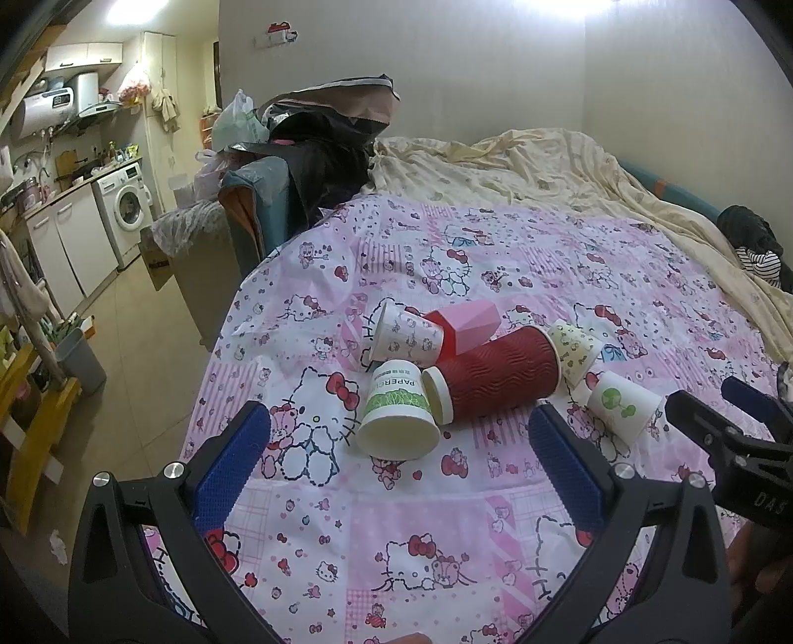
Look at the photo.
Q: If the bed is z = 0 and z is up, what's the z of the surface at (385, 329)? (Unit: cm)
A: 5.8
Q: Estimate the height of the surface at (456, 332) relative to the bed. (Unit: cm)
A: 4.7
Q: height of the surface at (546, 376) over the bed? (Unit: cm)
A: 5.6
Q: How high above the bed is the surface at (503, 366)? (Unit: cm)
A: 6.4
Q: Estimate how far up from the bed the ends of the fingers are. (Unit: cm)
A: 16.2
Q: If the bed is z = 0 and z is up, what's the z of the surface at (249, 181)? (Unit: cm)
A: 16.9
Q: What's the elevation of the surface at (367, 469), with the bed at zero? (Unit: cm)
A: 0.0
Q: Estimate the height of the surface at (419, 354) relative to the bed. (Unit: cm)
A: 3.1
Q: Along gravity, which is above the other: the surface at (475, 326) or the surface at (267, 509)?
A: surface at (475, 326)
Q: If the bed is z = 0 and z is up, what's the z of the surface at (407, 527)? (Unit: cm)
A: 0.0
